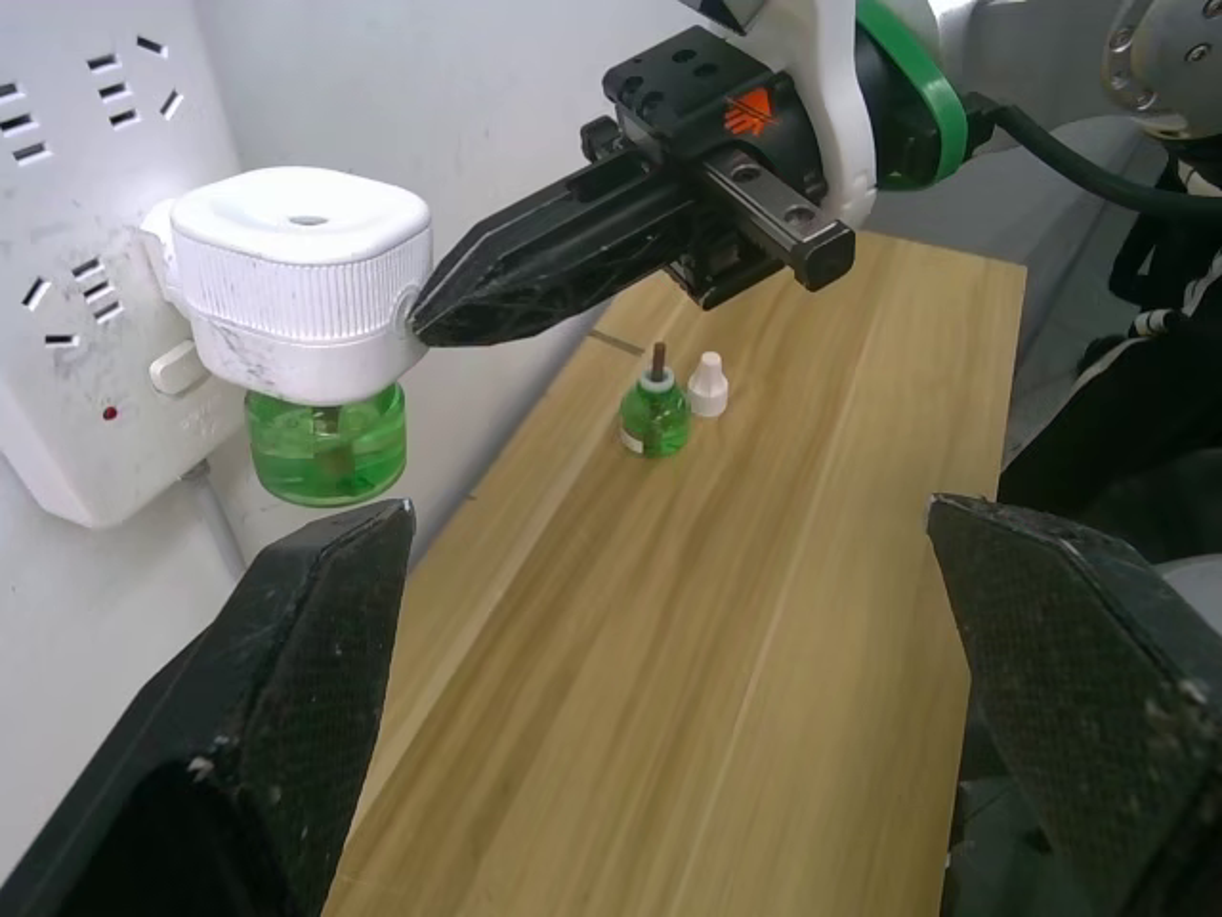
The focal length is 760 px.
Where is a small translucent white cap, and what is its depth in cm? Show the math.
Pixel: (707, 386)
Edges: (708, 352), (708, 415)
Span in the image = 415 - 352 = 63 px
True span: about 4.0 cm
Distance from the camera = focal length * true span / span in the image = 760 * 4.0 / 63 = 48.3 cm
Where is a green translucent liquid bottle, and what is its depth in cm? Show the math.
Pixel: (319, 457)
Edges: (252, 451), (405, 443)
Span in the image = sqrt((405 - 252)^2 + (451 - 443)^2) = 153 px
True span: about 4.2 cm
Distance from the camera = focal length * true span / span in the image = 760 * 4.2 / 153 = 20.9 cm
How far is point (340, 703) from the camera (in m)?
0.075
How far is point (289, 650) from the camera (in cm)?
6.6
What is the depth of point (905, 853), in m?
0.320
